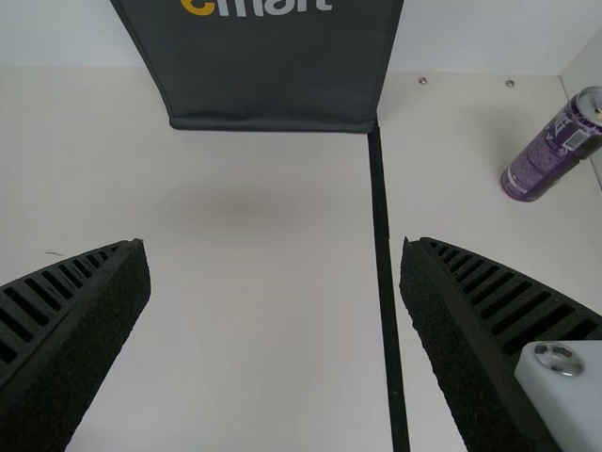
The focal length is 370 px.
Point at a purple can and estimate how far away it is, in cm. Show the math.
Location: (546, 155)
Edge pixels: (541, 129), (577, 162)
Span in the image = √((577 - 541)² + (162 - 129)²) = 49 px
Actual span ≈ 5.3 cm
Depth = focal length · actual span / span in the image = 370 · 5.3 / 49 = 40.0 cm
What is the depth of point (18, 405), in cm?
6.2
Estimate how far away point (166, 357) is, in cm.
40.5
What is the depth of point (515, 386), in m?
0.062
